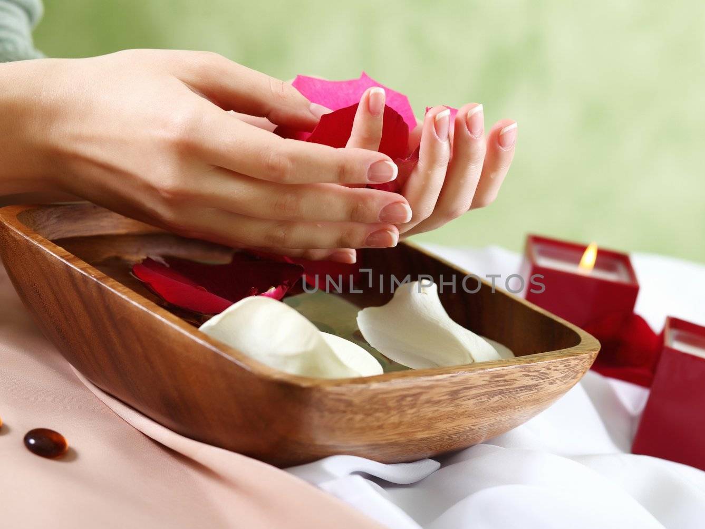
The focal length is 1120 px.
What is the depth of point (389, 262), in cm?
53.8
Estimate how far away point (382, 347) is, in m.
0.449
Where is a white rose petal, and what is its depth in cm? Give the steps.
Location: (289, 341)
Edges: (214, 316), (379, 373)
Size in the image = sqrt((379 - 214)^2 + (373 - 316)^2) = 175 px
Real size ≈ 6.0 cm
Distance = focal length * real size / size in the image = 1120 * 6.0 / 175 = 38.4 cm
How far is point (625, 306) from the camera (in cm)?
59.7
